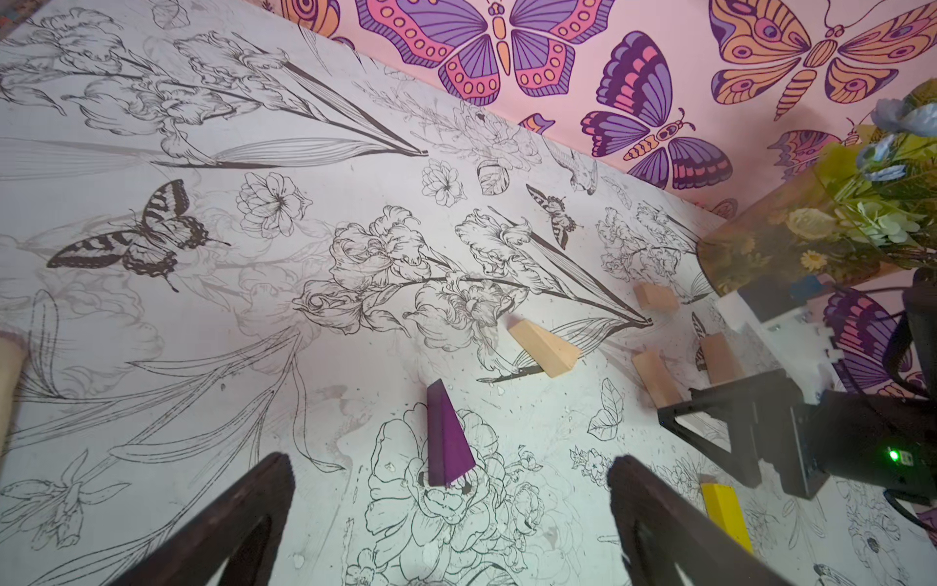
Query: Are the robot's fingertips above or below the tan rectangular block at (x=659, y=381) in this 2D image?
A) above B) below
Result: B
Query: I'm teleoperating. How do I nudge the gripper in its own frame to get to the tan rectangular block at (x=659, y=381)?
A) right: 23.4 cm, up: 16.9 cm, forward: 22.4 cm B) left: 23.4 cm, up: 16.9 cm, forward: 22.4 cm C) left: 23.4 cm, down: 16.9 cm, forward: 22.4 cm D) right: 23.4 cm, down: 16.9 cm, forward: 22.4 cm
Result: D
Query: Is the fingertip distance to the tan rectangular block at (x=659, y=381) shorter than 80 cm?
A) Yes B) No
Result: A
